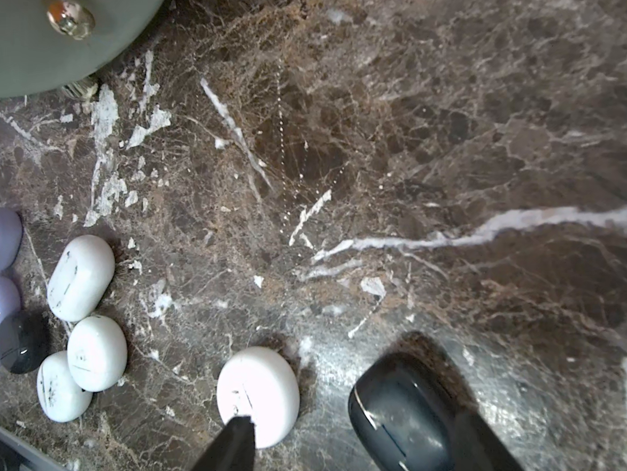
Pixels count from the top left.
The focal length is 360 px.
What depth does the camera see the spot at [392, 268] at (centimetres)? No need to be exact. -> 18 cm or so.
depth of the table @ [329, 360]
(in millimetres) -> The table @ [329, 360] sits about 195 mm away.
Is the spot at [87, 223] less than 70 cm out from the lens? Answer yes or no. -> Yes
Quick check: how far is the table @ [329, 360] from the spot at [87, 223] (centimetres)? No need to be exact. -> That's roughly 23 cm.
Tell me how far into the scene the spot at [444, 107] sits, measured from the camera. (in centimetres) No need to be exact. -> Depth: 16 cm.
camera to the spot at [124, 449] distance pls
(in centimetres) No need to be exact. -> The spot at [124, 449] sits about 29 cm away.
